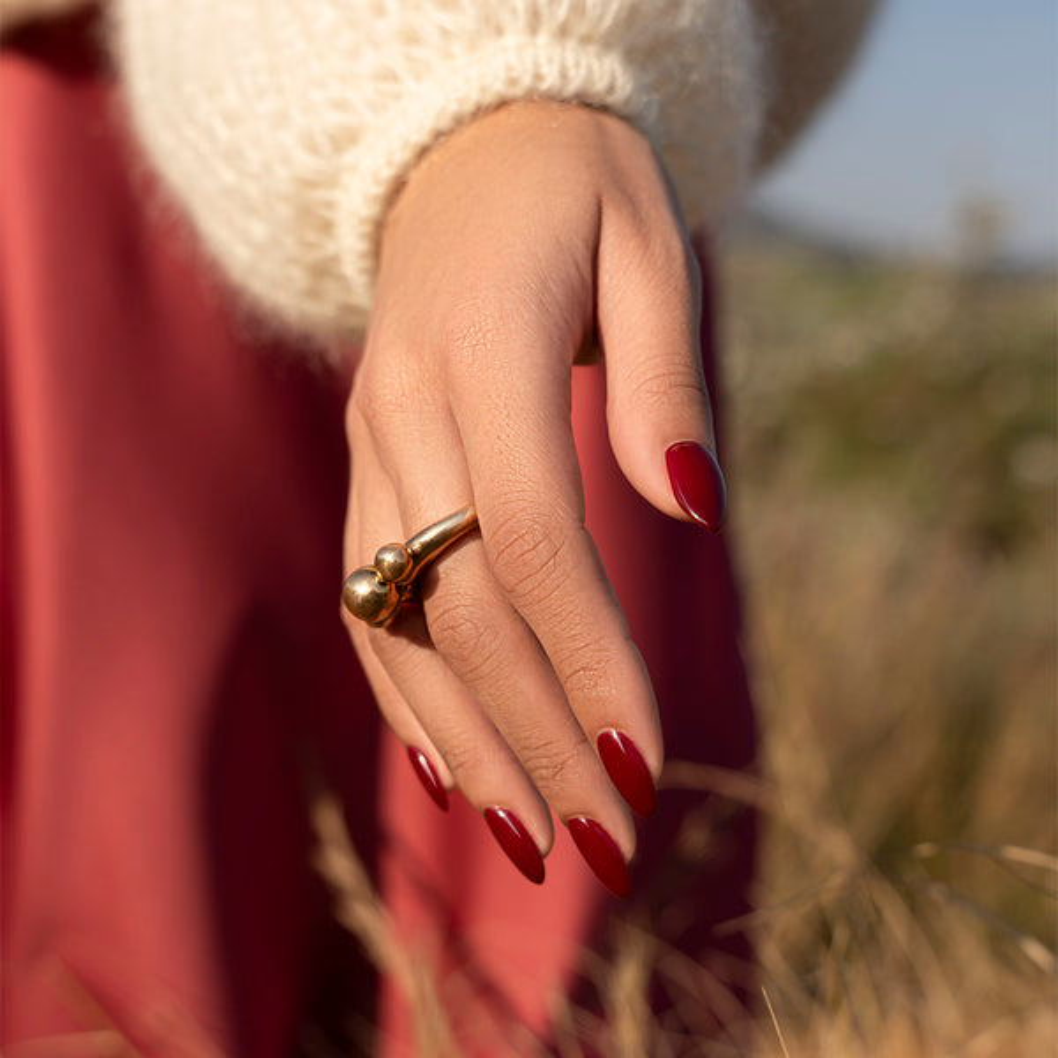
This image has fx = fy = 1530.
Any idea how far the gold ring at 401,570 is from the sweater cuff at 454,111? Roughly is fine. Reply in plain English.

10cm

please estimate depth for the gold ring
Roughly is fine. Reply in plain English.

It's 32cm away.

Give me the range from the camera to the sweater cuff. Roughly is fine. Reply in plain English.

I'd say 34cm.

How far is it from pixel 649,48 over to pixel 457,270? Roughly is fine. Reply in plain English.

Looks like 8cm.

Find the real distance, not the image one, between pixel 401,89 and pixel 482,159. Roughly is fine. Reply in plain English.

Estimated: 3cm.

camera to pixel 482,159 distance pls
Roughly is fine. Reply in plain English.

That's 34cm.

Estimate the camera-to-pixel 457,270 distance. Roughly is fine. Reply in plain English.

It's 33cm away.

